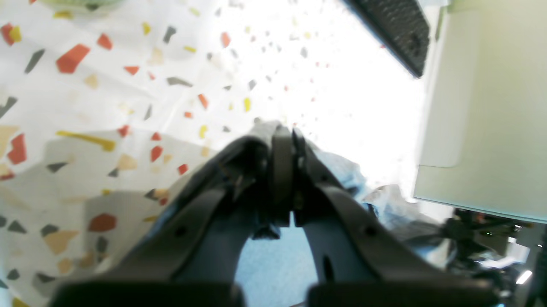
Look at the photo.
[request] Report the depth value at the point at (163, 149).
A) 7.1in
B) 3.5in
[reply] A
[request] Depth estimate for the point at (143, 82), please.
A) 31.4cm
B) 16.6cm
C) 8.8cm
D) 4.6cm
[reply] B
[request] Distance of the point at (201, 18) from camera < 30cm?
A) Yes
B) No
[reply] A
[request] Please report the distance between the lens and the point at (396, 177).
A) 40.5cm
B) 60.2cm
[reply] B
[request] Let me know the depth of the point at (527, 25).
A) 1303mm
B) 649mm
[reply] B
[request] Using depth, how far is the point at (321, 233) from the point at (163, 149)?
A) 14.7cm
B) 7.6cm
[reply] A
